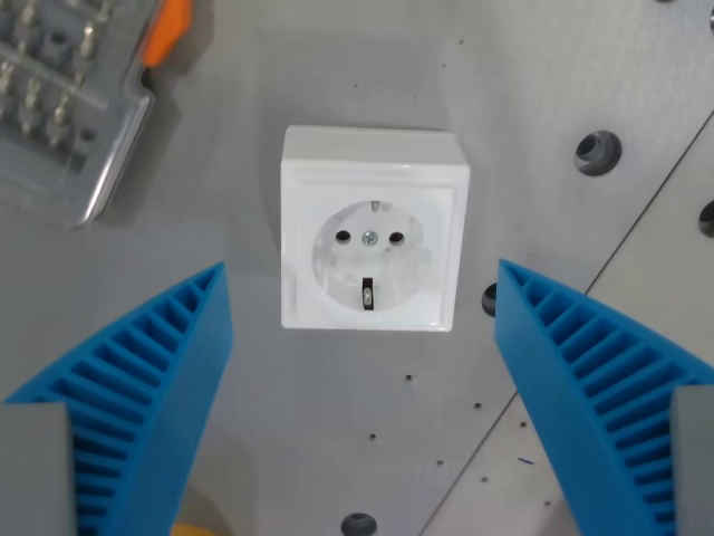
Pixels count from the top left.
- Let me know whether the white socket exceeds 3 cm in width. True or false?
= True.
- What's the camera depth reading for the white socket? Give it in cm. Digits only.
= 22.5
